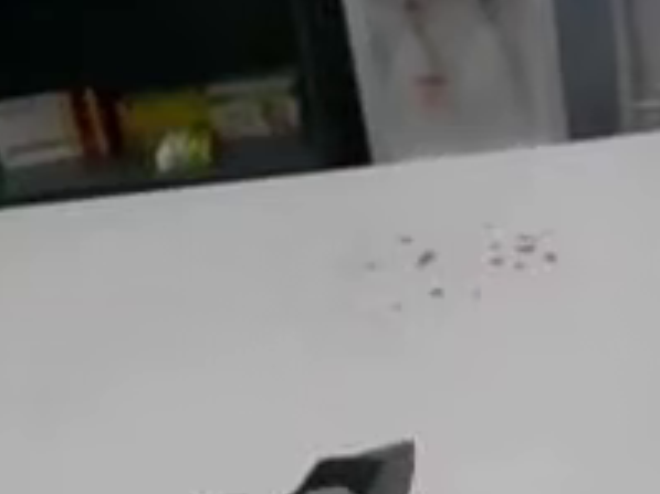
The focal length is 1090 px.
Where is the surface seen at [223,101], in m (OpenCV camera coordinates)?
(-0.171, -0.251, 1.937)

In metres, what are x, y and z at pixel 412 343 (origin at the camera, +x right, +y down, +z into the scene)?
(0.041, 0.045, 0.518)

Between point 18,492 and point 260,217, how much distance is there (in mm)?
261

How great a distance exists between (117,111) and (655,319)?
1.636 meters

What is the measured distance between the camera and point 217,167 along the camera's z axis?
183.4 cm

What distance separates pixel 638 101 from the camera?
74.89 inches

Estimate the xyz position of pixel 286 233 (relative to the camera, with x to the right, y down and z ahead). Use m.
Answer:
(-0.022, -0.008, 0.663)

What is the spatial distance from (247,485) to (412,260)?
0.192 metres

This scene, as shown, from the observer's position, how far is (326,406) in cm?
48.6

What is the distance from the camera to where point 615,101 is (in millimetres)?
1950

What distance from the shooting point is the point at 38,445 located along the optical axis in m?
0.509

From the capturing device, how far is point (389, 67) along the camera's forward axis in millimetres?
1617

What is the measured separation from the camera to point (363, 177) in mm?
723

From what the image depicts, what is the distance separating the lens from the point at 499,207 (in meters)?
0.637

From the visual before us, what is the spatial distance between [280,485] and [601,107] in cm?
165.4

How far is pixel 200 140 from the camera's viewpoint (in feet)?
6.087
